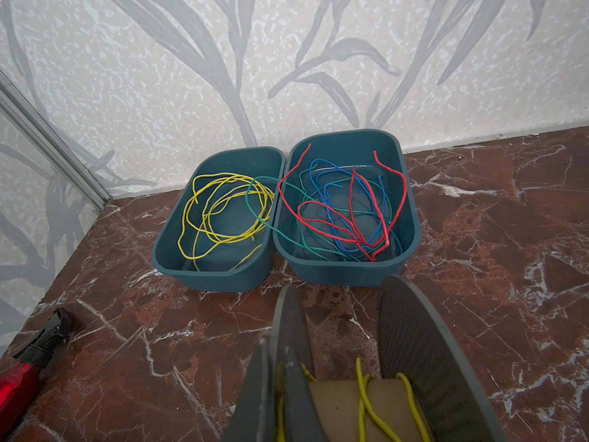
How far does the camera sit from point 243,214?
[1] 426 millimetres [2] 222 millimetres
[1] 426 millimetres
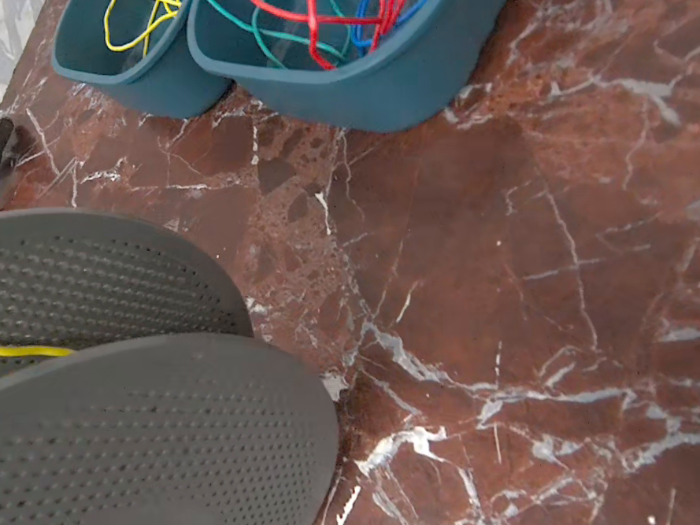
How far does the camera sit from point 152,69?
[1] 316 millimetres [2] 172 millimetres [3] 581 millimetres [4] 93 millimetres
[1] 316 millimetres
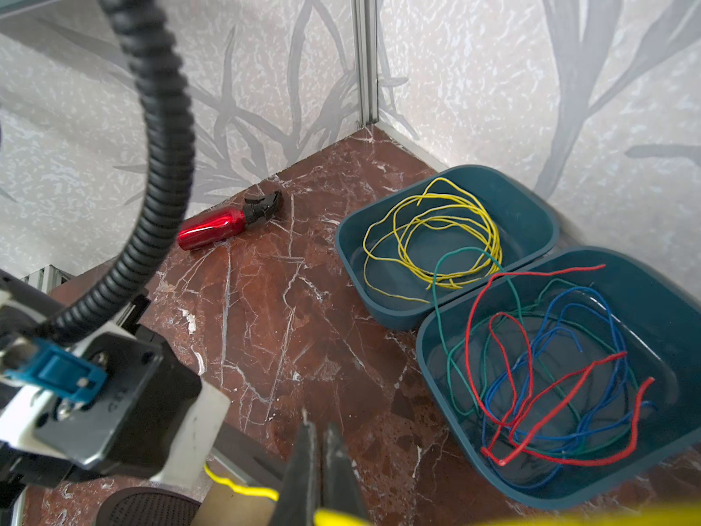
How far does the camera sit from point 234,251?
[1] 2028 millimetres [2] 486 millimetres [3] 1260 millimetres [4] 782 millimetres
[2] 486 millimetres
